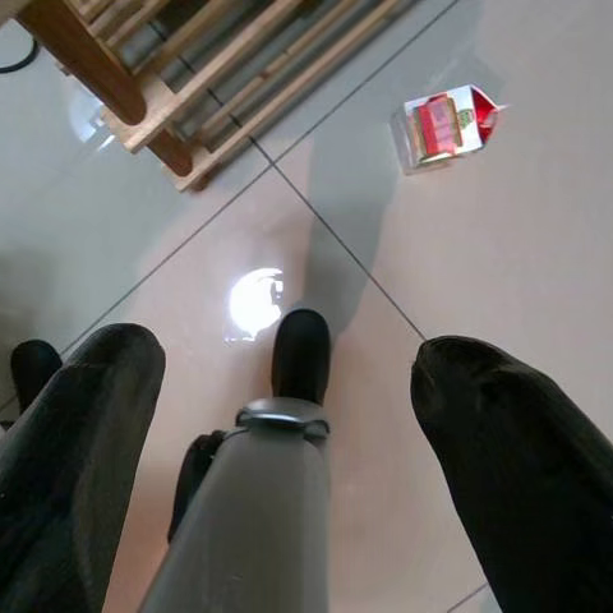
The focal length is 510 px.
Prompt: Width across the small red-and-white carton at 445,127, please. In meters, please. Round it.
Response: 0.07 m, roughly.

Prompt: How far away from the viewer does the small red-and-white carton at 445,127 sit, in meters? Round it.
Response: Estimated at 0.54 m.

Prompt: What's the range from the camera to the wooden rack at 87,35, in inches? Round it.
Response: Looks like 11 in.

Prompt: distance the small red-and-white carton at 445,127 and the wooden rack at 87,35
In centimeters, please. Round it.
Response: approx 41 cm

